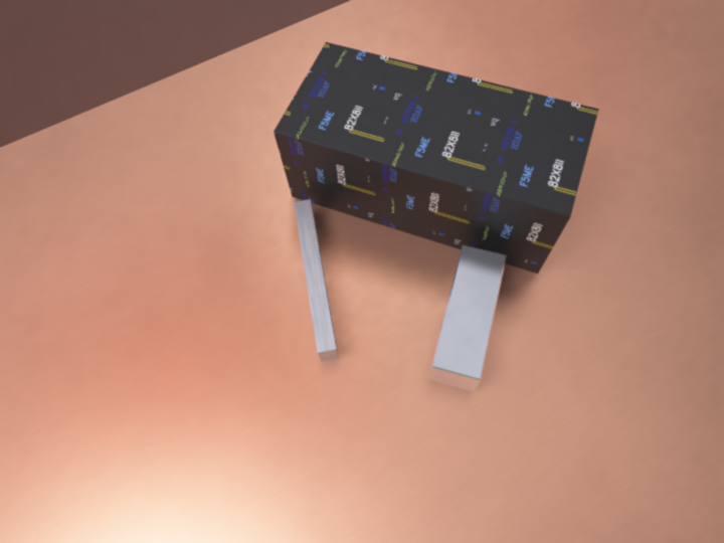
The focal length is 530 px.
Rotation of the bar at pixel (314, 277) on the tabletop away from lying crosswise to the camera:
79 deg
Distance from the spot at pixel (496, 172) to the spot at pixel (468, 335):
0.10 meters
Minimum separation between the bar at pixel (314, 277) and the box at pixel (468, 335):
0.06 meters
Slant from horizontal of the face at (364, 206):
90 deg
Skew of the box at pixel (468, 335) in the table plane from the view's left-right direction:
73 deg
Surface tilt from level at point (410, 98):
0 deg
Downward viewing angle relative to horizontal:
64 deg
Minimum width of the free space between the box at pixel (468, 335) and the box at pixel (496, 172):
0.01 meters
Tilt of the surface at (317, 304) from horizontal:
0 deg
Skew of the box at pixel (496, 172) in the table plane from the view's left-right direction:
22 deg
